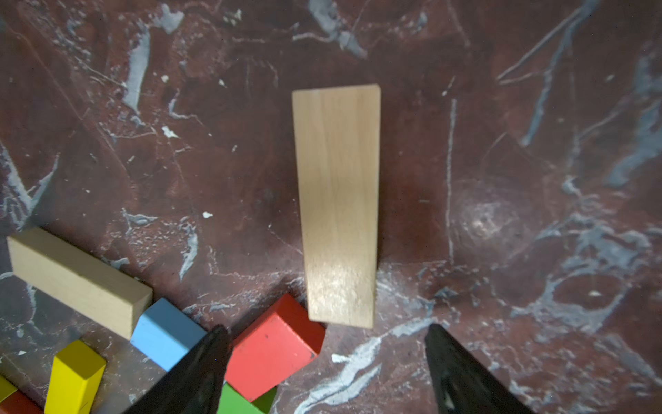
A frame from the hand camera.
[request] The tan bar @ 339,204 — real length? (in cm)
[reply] Approximately 8.9 cm.
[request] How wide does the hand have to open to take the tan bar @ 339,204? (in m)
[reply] Close to 0.030 m.
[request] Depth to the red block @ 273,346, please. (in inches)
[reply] Its depth is about 4.6 in.
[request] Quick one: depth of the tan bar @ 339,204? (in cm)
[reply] 8.7 cm or so.
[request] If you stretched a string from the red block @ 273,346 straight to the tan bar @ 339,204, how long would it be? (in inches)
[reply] Roughly 3.1 in.
